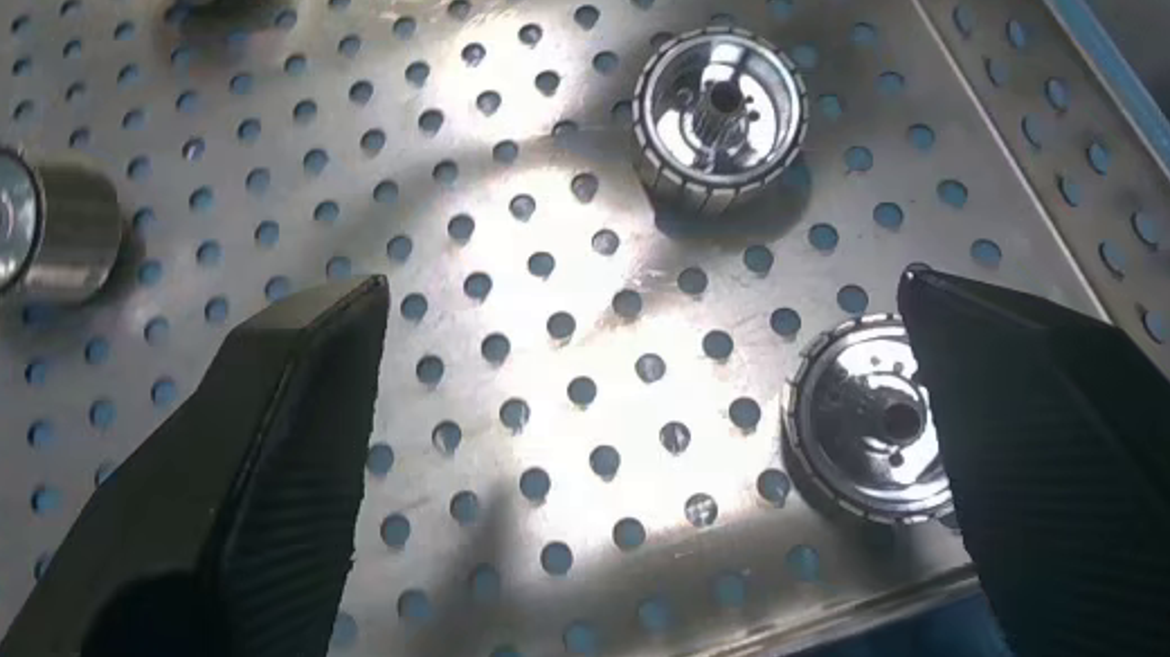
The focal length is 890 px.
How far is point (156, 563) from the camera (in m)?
0.059
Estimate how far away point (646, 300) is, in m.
0.189
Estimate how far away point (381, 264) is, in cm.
20.1
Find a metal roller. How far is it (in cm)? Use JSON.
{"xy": [32, 230], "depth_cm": 19.0}
